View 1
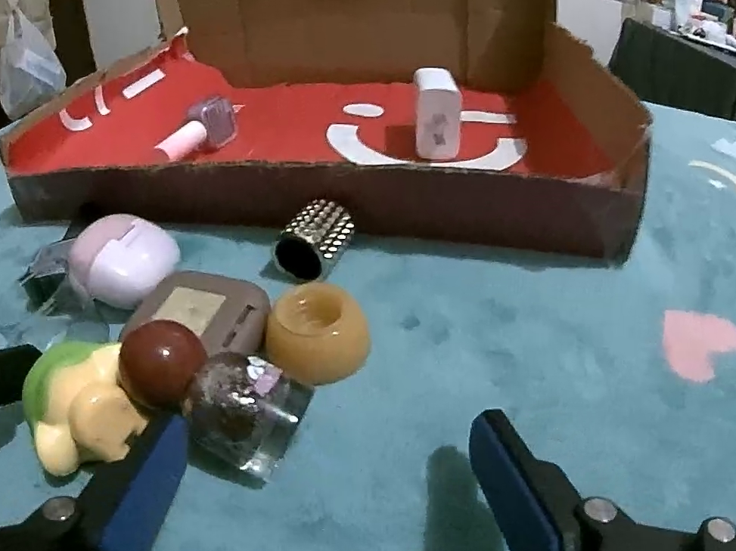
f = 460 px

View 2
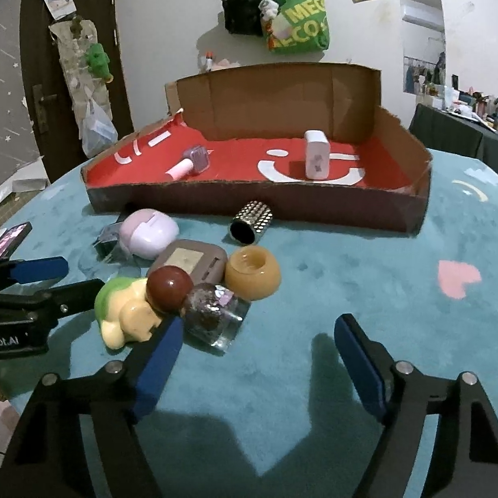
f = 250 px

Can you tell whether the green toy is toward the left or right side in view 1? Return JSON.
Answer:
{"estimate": "left"}
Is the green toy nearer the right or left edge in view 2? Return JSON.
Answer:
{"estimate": "left"}
